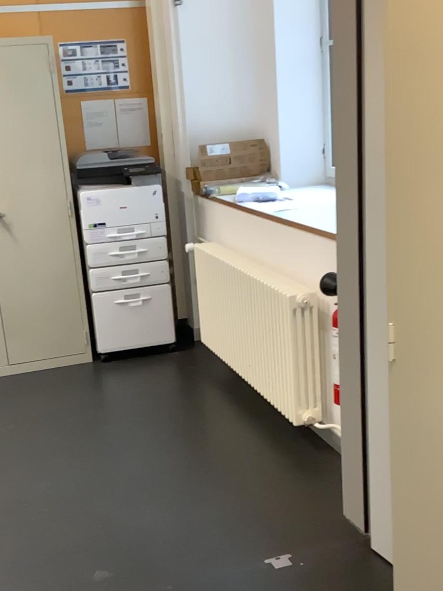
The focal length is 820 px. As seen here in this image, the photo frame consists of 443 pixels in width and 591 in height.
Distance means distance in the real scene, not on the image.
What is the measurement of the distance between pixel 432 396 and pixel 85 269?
11.1 feet

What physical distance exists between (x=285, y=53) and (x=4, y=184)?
1799 millimetres

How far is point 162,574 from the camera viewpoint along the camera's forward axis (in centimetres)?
269

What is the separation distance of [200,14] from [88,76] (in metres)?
0.76

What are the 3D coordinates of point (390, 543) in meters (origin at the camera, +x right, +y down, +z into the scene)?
(0.43, 0.63, 2.06)

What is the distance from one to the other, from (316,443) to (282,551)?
3.01 feet

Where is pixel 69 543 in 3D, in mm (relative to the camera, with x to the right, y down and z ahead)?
(-549, 896, 2921)

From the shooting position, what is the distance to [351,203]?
263 centimetres

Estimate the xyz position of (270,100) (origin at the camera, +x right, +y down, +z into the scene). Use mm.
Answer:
(291, -1166, 4951)

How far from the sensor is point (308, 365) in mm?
3442

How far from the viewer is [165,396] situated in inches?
170

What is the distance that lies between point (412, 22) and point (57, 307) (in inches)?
143

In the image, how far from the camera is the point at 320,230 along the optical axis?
3.79 m

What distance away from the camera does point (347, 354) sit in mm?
2758

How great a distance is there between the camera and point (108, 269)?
192 inches

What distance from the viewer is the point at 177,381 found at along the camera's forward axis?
179 inches

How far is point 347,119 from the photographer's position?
2536 millimetres
